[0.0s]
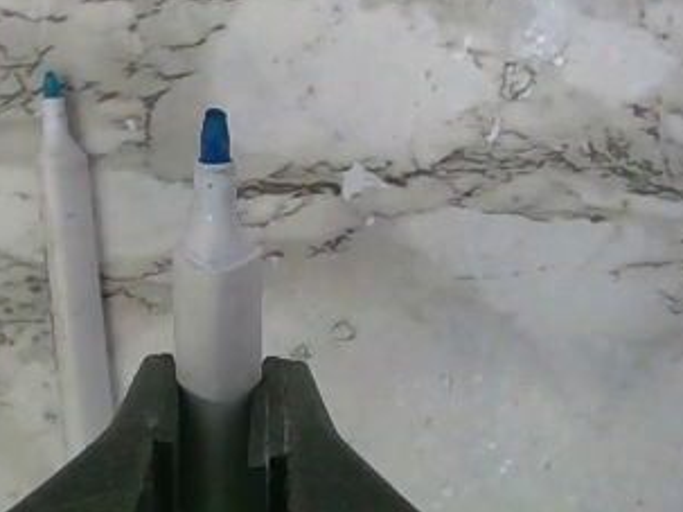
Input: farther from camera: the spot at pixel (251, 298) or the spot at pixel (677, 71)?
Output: the spot at pixel (677, 71)
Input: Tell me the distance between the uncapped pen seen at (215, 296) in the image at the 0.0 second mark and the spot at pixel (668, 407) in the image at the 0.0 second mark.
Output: 13.8 centimetres
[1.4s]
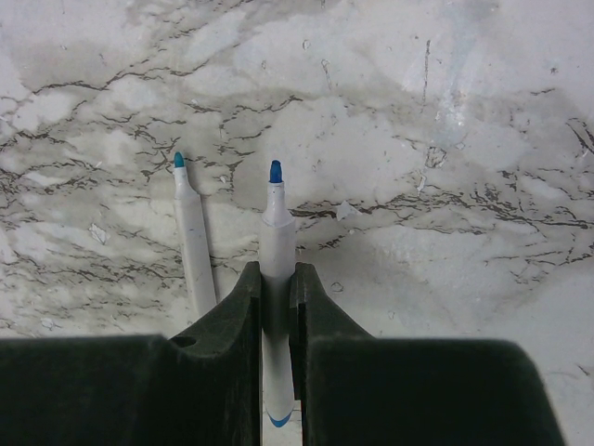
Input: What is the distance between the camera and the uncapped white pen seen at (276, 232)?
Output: 13.1 centimetres
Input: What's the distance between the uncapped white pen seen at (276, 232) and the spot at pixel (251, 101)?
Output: 6.0 centimetres
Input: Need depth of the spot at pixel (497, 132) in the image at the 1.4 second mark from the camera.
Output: 14.3 centimetres
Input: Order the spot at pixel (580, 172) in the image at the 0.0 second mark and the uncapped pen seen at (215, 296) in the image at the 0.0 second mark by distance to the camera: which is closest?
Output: the uncapped pen seen at (215, 296) in the image at the 0.0 second mark
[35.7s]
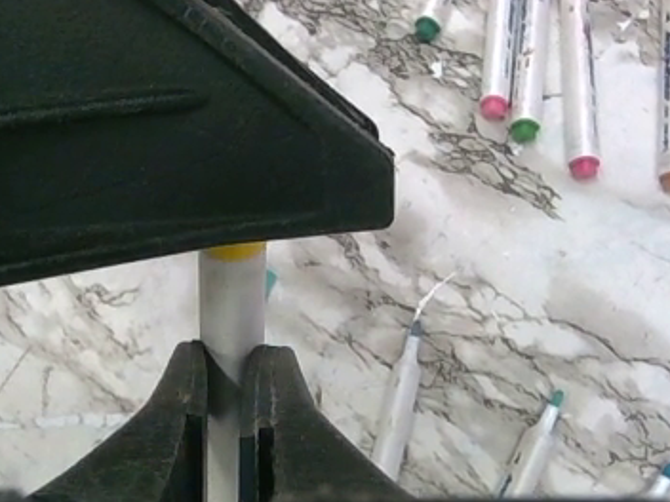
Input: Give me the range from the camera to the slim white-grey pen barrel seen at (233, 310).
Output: 14.1 centimetres
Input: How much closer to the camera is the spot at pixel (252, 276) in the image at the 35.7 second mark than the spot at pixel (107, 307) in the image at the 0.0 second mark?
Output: 7.9 centimetres
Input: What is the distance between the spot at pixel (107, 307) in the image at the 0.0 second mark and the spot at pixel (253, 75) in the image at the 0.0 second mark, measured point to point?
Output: 6.8 centimetres
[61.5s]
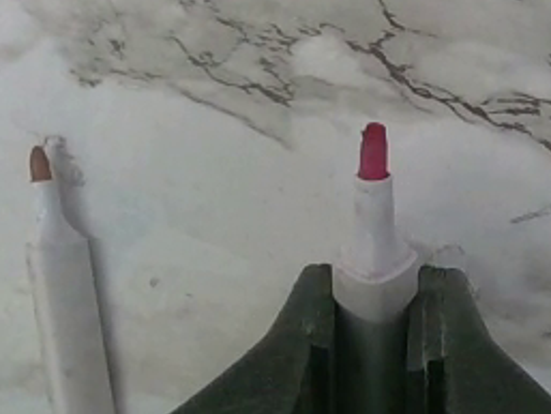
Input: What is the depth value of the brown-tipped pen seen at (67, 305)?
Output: 18.9 centimetres
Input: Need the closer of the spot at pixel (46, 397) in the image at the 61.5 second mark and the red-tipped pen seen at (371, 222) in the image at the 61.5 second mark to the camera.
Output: the red-tipped pen seen at (371, 222) in the image at the 61.5 second mark
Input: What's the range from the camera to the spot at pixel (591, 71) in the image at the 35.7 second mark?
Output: 35.0 centimetres
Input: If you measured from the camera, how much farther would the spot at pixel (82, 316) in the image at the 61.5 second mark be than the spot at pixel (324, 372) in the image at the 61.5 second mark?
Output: 8.7 centimetres
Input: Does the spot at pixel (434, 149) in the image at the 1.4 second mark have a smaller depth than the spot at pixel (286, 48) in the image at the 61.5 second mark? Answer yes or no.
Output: yes
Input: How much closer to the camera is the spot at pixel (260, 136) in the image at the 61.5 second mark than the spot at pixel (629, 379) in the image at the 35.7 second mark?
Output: 14.8 centimetres
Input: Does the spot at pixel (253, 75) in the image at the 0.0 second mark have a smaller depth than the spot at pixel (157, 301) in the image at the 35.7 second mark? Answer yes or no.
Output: yes
